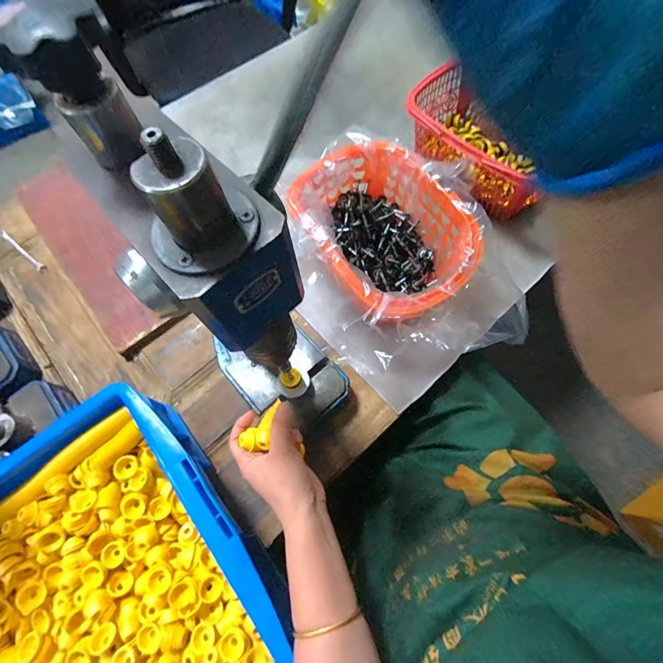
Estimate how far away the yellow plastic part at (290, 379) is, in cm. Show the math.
Edges: (282, 384), (300, 373)
Real span ≈ 2.7 cm
Apparent span = √((300 − 282)² + (384 − 373)²) = 21 px
Focal length ≈ 350 px
Distance = focal length × real span ÷ apparent span = 350 × 2.7 ÷ 21 = 45.0 cm
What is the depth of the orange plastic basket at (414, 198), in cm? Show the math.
Edges: (329, 152), (444, 301)
Real span ≈ 27.2 cm
Apparent span = √((444 − 329)² + (301 − 152)²) = 188 px
Distance = focal length × real span ÷ apparent span = 350 × 27.2 ÷ 188 = 50.6 cm
